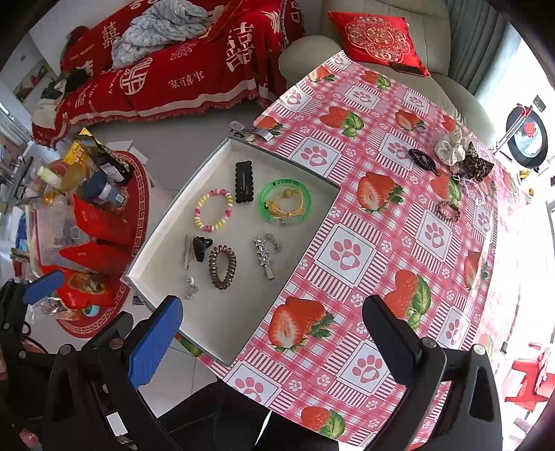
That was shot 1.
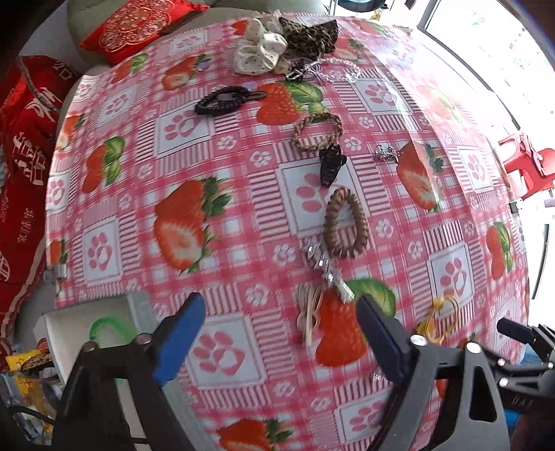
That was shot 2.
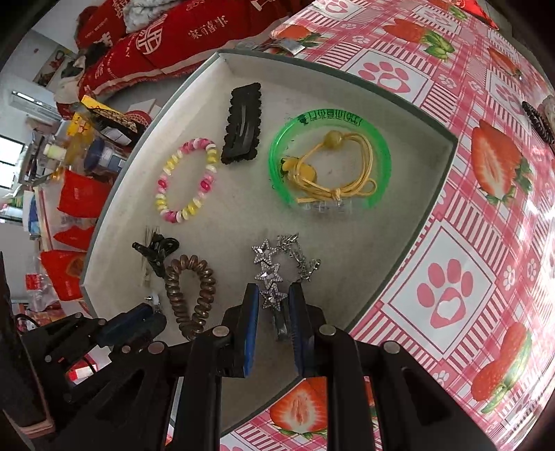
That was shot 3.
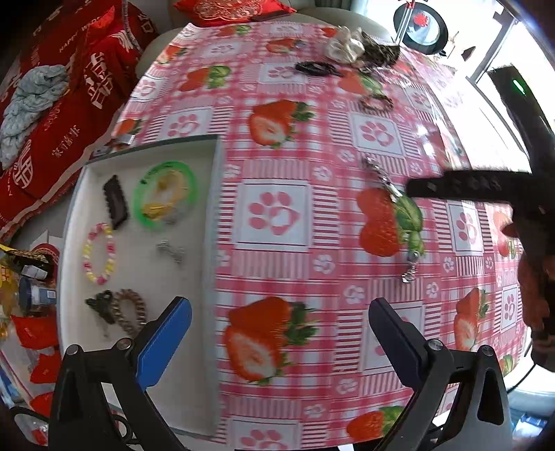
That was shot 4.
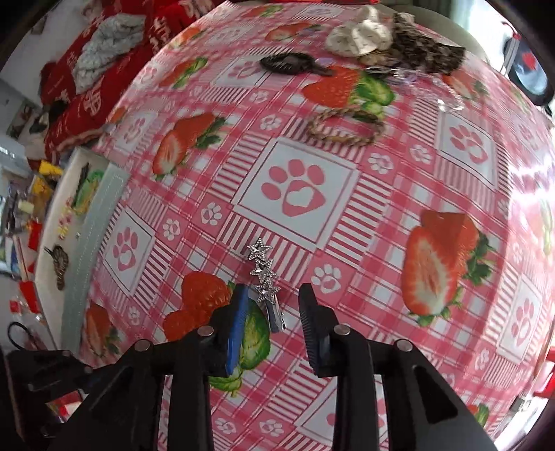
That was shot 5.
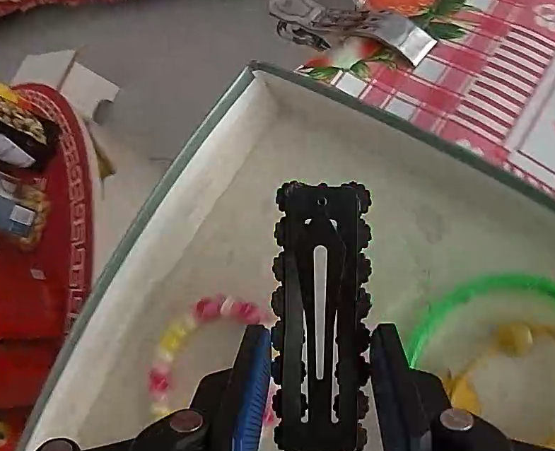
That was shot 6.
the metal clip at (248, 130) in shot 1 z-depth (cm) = 38.3
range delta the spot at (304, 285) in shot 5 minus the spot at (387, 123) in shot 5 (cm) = -2.5
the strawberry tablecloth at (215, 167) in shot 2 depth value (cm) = 19.3
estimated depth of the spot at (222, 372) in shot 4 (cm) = 16.7
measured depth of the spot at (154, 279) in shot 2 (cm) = 17.7
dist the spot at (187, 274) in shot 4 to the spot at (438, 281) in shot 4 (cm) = 26.2
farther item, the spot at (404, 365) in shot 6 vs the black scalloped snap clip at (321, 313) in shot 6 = black scalloped snap clip at (321, 313) in shot 6
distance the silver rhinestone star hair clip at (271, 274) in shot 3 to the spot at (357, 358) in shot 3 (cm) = 7.9
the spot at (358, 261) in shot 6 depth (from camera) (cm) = 12.5
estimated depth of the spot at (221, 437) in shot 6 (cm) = 7.6
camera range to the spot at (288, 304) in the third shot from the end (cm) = 18.4
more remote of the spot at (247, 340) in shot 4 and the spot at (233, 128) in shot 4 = spot at (233, 128) in shot 4
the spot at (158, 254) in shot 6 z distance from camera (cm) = 18.3
